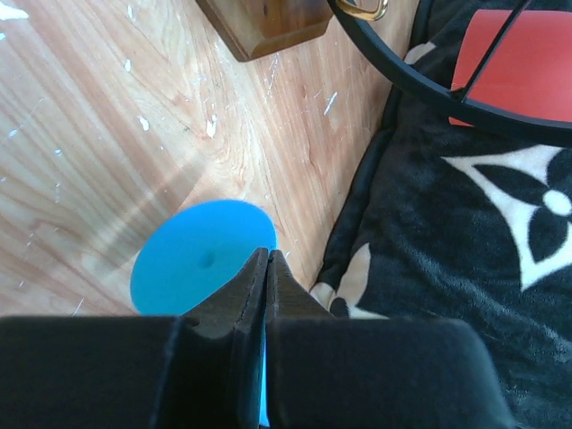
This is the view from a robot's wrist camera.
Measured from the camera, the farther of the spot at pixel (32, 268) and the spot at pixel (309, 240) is the spot at pixel (309, 240).
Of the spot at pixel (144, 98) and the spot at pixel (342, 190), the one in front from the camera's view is the spot at pixel (144, 98).
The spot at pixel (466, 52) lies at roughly 24.2 centimeters from the camera.
